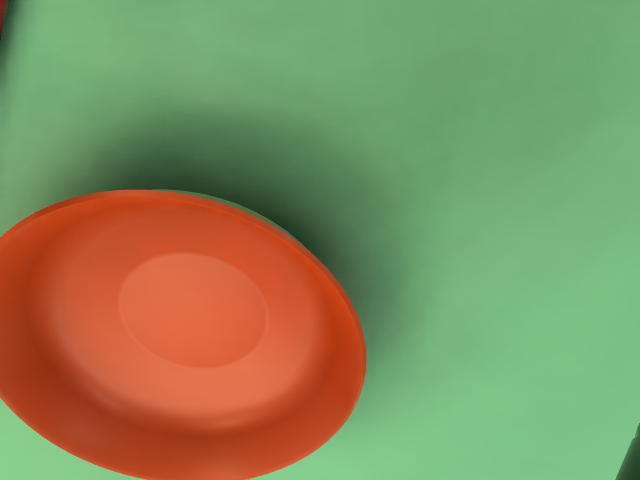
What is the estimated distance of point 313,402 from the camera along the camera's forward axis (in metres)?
0.17

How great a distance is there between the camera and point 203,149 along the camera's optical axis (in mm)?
147

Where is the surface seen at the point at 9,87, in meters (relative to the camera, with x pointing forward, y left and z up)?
(0.137, 0.097, 0.048)

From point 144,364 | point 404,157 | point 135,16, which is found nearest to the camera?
point 135,16

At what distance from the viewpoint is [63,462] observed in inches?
8.97

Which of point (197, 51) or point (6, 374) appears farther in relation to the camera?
point (6, 374)

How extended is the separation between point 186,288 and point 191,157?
50 mm

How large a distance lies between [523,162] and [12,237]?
6.32 inches

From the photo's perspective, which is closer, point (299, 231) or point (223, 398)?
point (299, 231)

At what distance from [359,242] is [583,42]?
0.10 meters

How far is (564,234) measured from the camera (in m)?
0.16

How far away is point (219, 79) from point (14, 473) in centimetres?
23.7

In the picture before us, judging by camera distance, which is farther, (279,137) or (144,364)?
(144,364)

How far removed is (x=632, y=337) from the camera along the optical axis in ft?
0.62

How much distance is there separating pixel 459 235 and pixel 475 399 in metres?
0.09

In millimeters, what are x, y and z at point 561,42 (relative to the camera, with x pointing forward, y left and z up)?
(132, -73, 60)

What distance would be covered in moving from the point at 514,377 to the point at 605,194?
0.09 m

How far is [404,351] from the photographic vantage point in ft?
0.63

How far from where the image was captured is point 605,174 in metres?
0.15

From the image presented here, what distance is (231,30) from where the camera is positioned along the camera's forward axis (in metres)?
0.13

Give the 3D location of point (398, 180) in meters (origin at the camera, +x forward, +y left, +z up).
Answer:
(0.153, -0.027, 0.021)

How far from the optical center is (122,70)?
0.443 ft

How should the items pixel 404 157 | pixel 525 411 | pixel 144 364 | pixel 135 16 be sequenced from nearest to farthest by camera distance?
1. pixel 135 16
2. pixel 404 157
3. pixel 144 364
4. pixel 525 411
